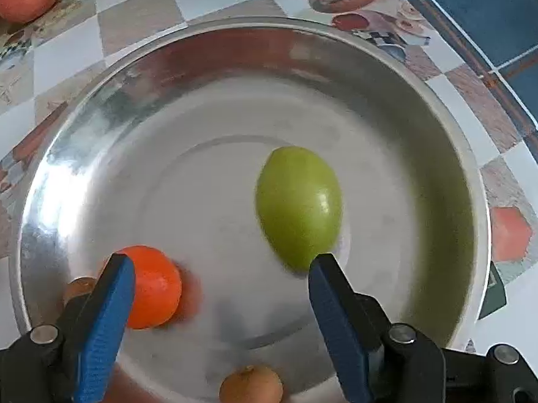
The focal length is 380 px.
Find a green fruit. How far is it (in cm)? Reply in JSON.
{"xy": [297, 191], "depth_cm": 14.5}
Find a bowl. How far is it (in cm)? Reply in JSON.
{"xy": [158, 155], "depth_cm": 21.6}
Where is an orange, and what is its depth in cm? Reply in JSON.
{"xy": [158, 276], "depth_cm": 15.7}
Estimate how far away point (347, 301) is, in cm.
8.5
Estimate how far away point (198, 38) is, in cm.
20.8
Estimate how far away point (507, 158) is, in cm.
16.2
